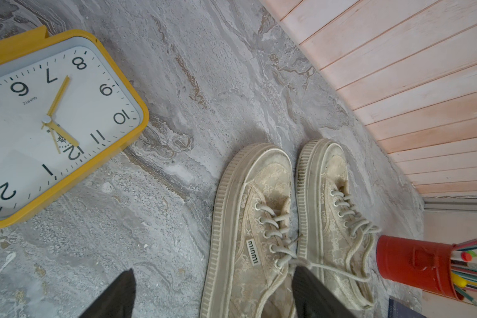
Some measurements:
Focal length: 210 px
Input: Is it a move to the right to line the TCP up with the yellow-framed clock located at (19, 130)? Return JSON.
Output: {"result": false}
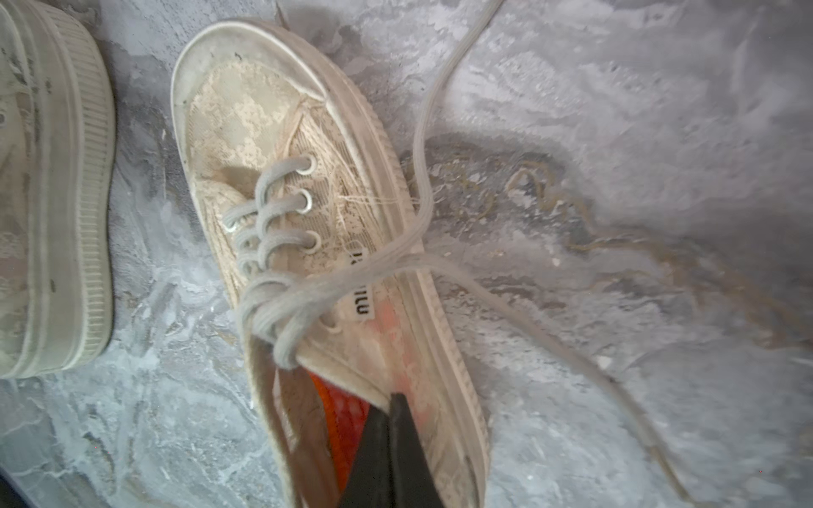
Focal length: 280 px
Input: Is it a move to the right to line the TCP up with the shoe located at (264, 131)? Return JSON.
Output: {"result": false}
